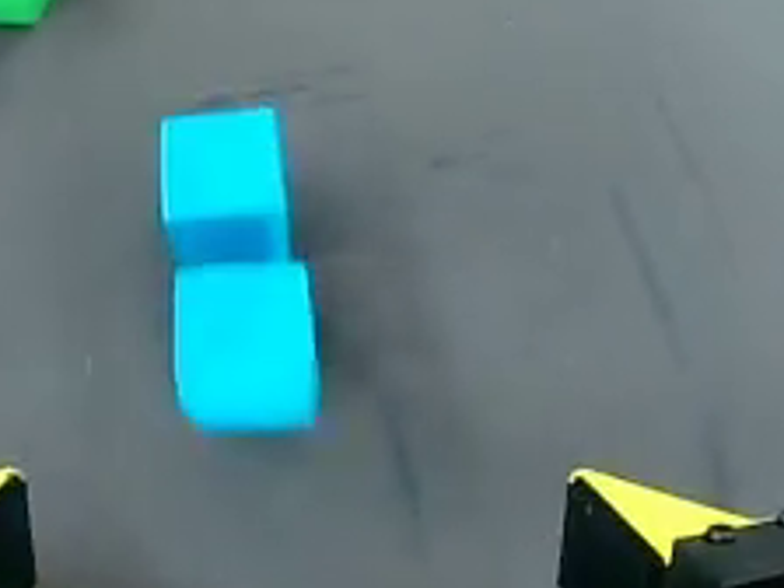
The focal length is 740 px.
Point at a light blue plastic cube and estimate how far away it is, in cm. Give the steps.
Position in the image: (243, 316)
Endpoints: (176, 348), (313, 348)
Size in the image = 313 - 176 = 137 px
Real size ≈ 2.9 cm
Distance from the camera = focal length · real size / size in the image = 740 · 2.9 / 137 = 15.7 cm
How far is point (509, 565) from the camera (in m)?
0.158
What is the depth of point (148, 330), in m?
0.189
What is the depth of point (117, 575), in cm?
15.6
